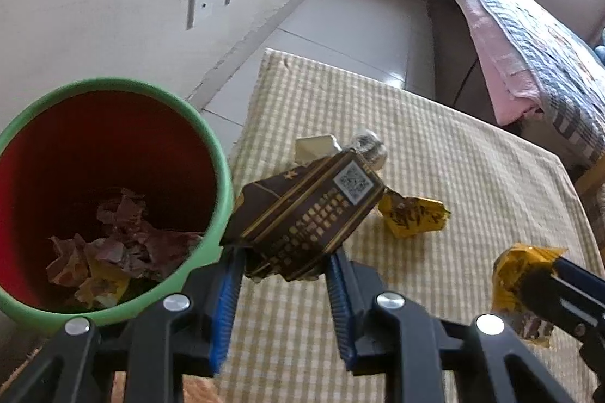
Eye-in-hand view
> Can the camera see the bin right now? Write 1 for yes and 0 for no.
1
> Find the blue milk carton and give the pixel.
not in this picture
